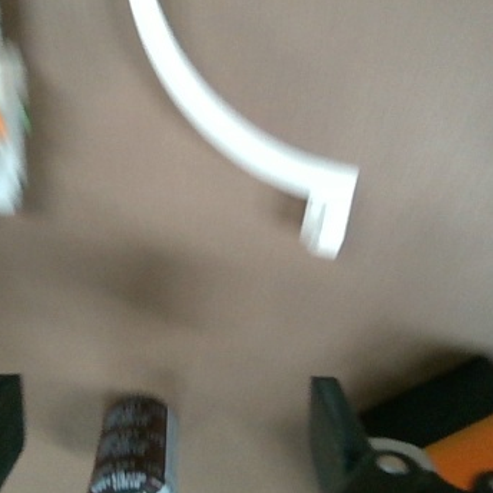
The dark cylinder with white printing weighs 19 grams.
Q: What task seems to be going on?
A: The gripper seems to be moving in to pick up a small item from the tan surface.
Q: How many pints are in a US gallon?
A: Eight pints
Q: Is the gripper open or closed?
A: The gripper is open, with its jaws spread apart.
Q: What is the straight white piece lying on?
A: The white piece is actually curved, and it lies on a tan surface.
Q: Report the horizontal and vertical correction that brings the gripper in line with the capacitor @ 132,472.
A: left 11 mm, down 22 mm
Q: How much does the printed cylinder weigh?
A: It weighs 19 grams.
